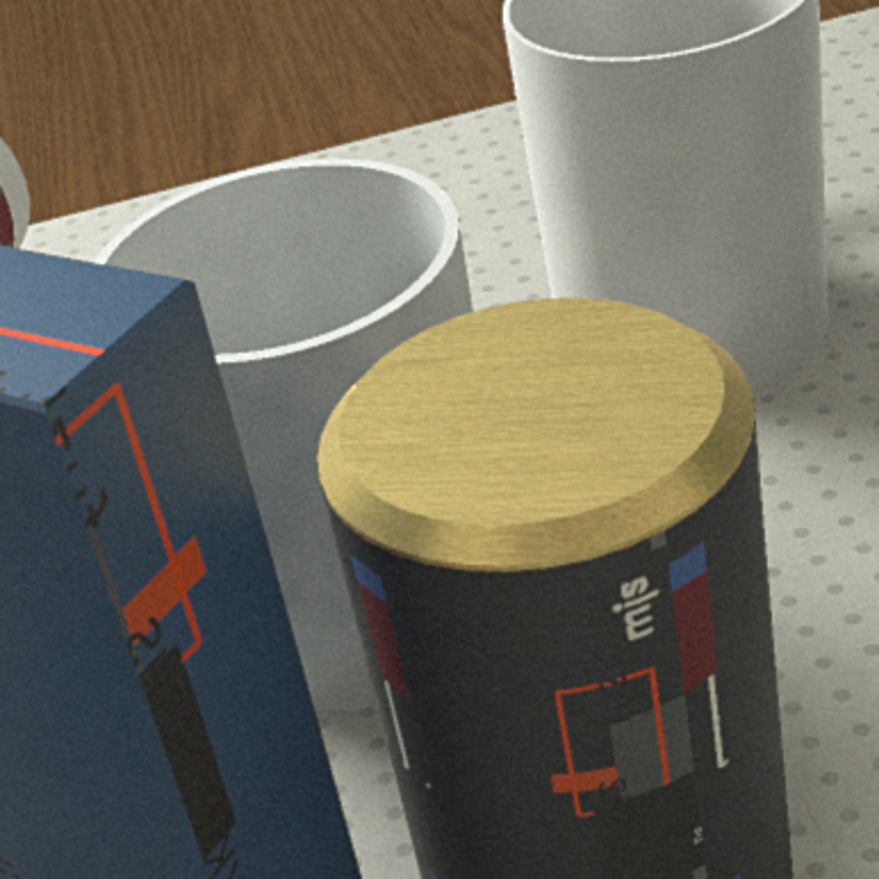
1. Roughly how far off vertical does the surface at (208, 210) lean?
1 deg.
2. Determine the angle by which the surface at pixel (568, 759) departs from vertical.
0 deg.
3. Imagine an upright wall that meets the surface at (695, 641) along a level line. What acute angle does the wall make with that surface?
0 deg.
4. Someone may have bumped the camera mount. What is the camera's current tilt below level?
35 deg.
